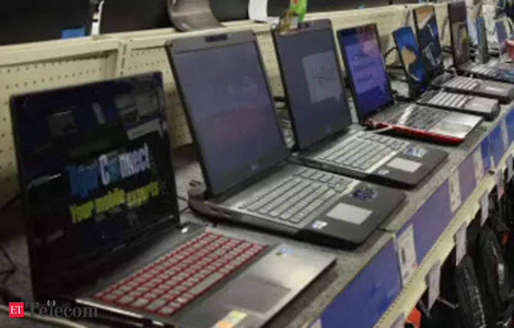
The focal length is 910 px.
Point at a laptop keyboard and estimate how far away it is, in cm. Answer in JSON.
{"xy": [181, 274], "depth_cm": 116.2}
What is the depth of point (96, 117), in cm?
118.7
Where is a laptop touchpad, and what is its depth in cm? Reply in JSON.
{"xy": [256, 291], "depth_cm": 112.6}
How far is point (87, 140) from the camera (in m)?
1.171
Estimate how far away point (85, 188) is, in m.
1.163
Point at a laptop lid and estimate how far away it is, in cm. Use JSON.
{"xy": [91, 176], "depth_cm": 117.2}
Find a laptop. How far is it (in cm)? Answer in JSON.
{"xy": [263, 152], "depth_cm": 154.4}
